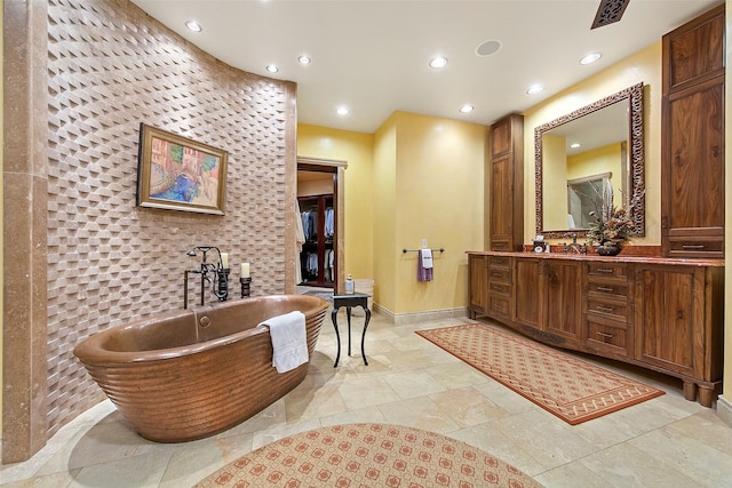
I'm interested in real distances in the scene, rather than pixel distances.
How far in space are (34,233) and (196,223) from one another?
45.7 inches

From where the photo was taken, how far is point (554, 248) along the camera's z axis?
343cm

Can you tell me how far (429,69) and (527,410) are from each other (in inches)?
127

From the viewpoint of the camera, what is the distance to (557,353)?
111 inches

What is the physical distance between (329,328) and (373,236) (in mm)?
1678

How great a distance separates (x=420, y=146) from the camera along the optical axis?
13.0 ft

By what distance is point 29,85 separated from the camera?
5.02ft

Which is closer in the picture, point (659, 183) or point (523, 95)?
point (659, 183)

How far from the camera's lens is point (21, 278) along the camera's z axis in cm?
151

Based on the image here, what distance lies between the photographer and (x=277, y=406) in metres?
1.97

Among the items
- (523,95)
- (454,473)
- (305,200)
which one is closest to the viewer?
(454,473)

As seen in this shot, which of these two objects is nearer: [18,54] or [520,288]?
[18,54]

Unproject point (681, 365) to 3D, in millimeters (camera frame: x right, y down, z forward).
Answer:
(2252, 866, 1979)

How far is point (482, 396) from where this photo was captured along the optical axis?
2082 mm

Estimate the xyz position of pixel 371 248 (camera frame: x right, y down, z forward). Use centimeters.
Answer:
(9, 8, 470)

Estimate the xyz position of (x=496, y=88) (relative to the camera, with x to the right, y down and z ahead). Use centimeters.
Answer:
(157, -187, 333)

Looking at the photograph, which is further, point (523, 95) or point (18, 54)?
point (523, 95)

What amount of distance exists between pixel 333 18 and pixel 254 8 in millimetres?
622

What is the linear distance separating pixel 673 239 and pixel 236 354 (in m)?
3.49

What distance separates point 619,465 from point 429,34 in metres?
3.26

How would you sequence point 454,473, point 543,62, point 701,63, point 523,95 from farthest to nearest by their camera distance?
1. point 523,95
2. point 543,62
3. point 701,63
4. point 454,473

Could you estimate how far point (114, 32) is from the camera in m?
2.10

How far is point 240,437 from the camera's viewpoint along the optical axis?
5.43 ft
